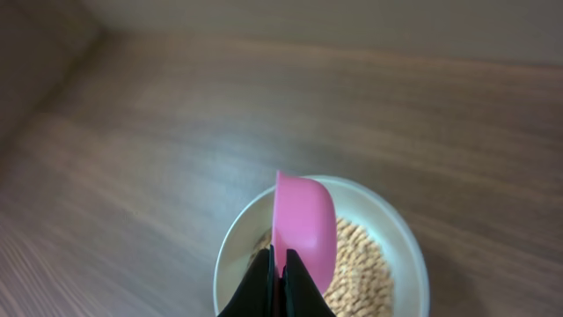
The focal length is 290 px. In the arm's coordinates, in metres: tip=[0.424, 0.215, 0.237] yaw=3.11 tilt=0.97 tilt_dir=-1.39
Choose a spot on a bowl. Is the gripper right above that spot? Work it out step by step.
Bowl: at (361, 206)
Going straight down, the gripper lands at: (342, 298)
Error right in the image ~ 0.028 m
Error up in the image ~ 0.073 m
Image right, in the arm's axes = (cos(yaw), sin(yaw)) = (cos(3.11), sin(3.11)) = (-1.000, 0.032)
Image up, in the arm's axes = (-sin(yaw), cos(yaw)) = (-0.032, -1.000)
Move = error right * image right + error up * image up = 0.028 * (-1.000, 0.032) + 0.073 * (-0.032, -1.000) = (-0.030, -0.072) m
Target = tip + move = (0.424, 0.215) + (-0.030, -0.072) = (0.394, 0.143) m
Length of the move = sqrt((-0.030)**2 + (-0.072)**2) = 0.078 m
Lined up (within 0.02 m)? 0.078 >= 0.02, so no
